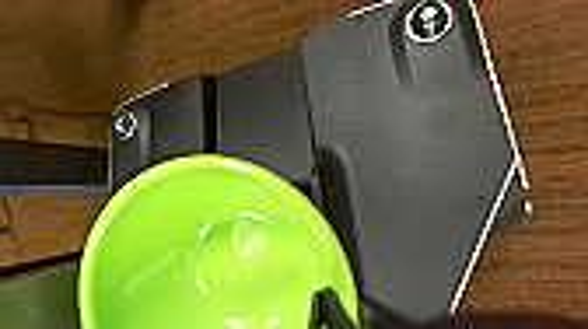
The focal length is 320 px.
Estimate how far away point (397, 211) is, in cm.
38.1
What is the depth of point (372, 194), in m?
0.40
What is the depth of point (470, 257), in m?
0.34
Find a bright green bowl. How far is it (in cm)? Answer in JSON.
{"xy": [215, 250], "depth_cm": 16.8}
